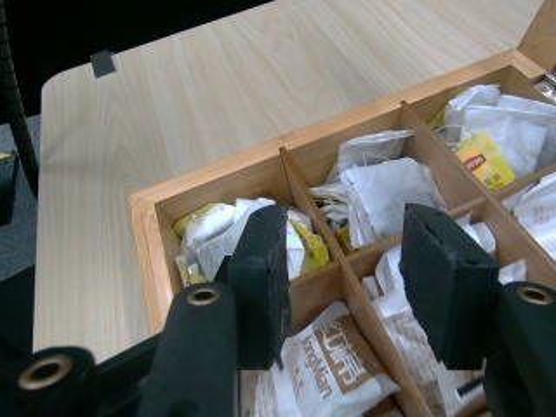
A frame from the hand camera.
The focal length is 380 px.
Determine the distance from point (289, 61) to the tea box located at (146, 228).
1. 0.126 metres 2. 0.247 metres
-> 2.
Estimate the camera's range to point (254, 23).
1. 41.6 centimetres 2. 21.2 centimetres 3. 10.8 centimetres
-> 1.
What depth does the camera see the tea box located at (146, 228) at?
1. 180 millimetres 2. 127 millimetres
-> 1.
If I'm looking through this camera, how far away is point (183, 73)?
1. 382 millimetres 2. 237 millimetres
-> 1.
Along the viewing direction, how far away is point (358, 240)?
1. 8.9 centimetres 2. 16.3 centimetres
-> 2.
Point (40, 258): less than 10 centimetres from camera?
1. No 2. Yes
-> 1.
